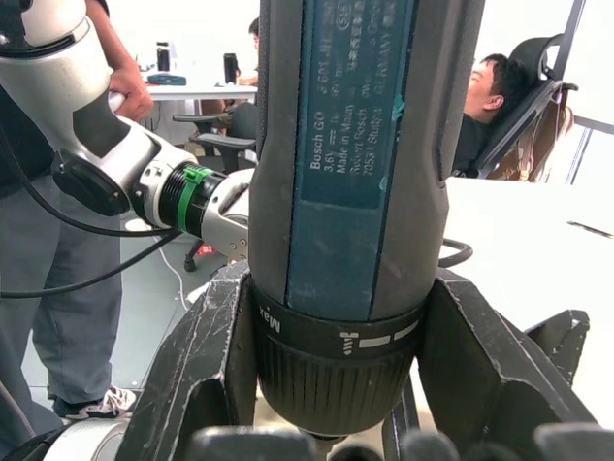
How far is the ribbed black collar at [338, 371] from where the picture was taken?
The depth is 7.2 cm.
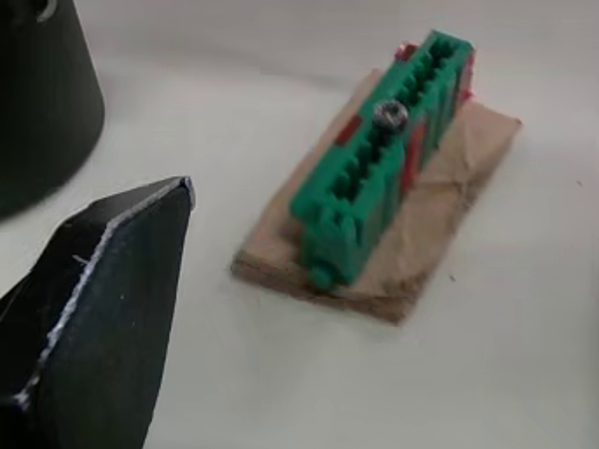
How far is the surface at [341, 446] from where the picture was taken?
The depth is 9.2 cm.
